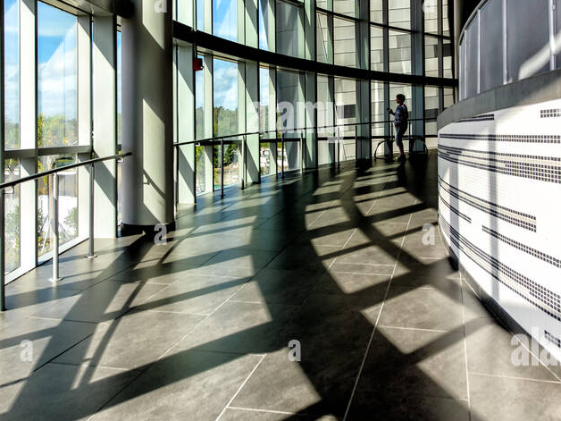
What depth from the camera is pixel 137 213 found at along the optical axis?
8815 mm

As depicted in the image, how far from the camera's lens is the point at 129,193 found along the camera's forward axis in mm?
8778

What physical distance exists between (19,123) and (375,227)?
4.79 meters

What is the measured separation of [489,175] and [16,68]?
516 centimetres

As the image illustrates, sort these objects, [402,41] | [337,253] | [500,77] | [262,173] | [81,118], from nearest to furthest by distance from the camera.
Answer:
[500,77] < [337,253] < [81,118] < [262,173] < [402,41]

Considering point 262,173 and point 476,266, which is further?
point 262,173

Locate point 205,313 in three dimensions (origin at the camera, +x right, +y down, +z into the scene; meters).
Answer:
(-0.62, 0.83, 5.10)

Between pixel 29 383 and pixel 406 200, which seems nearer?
pixel 29 383

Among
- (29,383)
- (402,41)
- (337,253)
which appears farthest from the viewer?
(402,41)

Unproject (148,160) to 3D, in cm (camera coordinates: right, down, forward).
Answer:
(-190, -74, 879)

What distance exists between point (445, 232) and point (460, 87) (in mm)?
2006

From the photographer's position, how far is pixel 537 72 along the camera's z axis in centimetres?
434

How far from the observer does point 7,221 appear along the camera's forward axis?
22.5ft

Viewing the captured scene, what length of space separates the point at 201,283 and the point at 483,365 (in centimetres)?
294

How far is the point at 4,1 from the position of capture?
541 cm

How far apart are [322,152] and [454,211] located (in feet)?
40.3

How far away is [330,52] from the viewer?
59.7 ft

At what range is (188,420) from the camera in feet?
10.8

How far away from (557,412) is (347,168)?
49.4 feet

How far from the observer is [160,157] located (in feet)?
29.0

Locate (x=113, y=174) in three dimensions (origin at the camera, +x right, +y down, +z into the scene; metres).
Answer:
(-2.39, -0.53, 8.73)

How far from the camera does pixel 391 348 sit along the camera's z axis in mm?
4215

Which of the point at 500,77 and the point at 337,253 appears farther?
the point at 337,253
